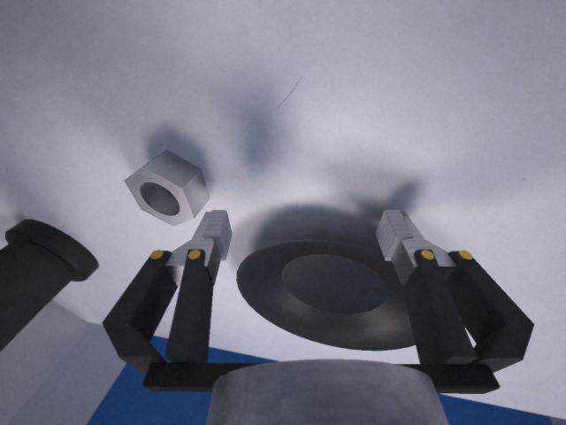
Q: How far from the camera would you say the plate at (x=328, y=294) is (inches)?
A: 7 in.
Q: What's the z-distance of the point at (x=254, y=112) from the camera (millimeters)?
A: 108 mm.
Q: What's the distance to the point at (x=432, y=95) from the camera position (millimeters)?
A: 86 mm.
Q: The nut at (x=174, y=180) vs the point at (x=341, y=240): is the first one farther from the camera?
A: No.
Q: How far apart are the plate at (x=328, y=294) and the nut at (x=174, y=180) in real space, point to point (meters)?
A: 0.14 m.
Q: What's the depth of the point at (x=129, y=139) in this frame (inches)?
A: 5 in.
